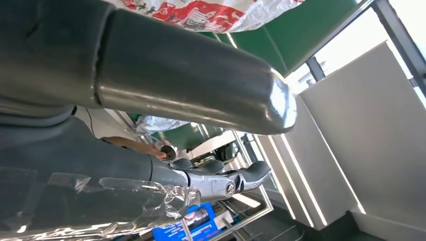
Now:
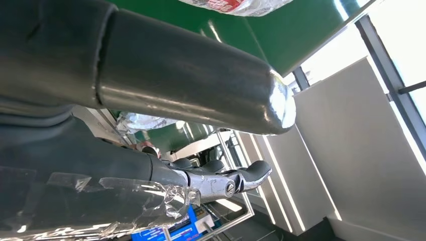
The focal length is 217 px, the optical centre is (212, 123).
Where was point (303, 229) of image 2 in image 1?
[325, 224]
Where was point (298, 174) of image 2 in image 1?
[317, 168]
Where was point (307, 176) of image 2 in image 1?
[326, 169]
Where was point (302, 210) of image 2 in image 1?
[323, 204]
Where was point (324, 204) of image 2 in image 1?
[346, 198]
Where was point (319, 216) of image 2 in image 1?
[341, 210]
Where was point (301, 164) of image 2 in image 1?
[319, 158]
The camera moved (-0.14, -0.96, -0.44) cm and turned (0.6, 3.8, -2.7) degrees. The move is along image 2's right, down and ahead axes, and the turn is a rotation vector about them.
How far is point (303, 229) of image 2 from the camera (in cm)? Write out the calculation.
Same point in image 1: (325, 224)
Lens distortion: small
Without the rotation = (325, 224) rotated by (-0.6, -3.8, 2.7) degrees = (303, 228)
Disparity in y = 228 − 229 = -1 px, too small to triangulate
Estimated depth ≈ 226.5 cm
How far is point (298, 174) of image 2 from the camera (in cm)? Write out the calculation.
Same point in image 1: (317, 168)
Lens distortion: small
Without the rotation = (317, 168) rotated by (-0.6, -3.8, 2.7) degrees = (298, 173)
Disparity in y = 173 − 174 = -1 px, too small to triangulate
Estimated depth ≈ 234.3 cm
